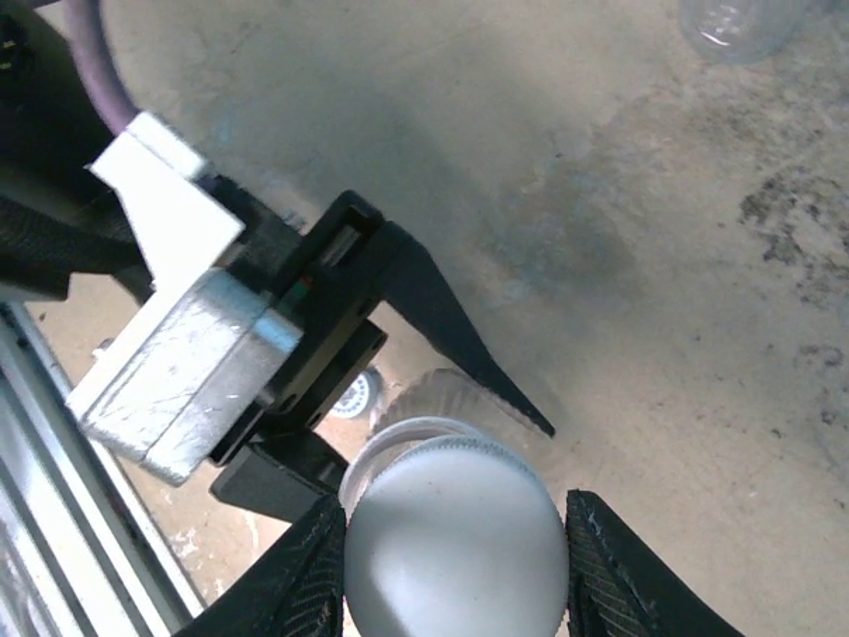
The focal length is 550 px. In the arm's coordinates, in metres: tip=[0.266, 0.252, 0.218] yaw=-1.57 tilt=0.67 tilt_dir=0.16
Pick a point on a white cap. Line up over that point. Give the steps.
White cap: pixel (451, 564)
Going straight down, the gripper lands at: (458, 522)
Gap right in the image ≈ 0.000 m
Gap up in the image ≈ -0.006 m
Image right, in the arm's axes = (cos(yaw), sin(yaw)) = (cos(-1.57), sin(-1.57)) = (0.001, -1.000)
Image up, in the arm's axes = (-sin(yaw), cos(yaw)) = (1.000, 0.001)
Move = gap right · image right + gap up · image up = 0.000 · (0.001, -1.000) + (-0.006) · (1.000, 0.001) = (-0.006, 0.000) m
Target = tip + move = (0.266, 0.252) + (-0.006, 0.000) = (0.260, 0.252) m
Distance to move = √((-0.006)² + 0.000²) = 0.006 m
Already lined up (within 0.02 m)? 0.006 < 0.02, so yes
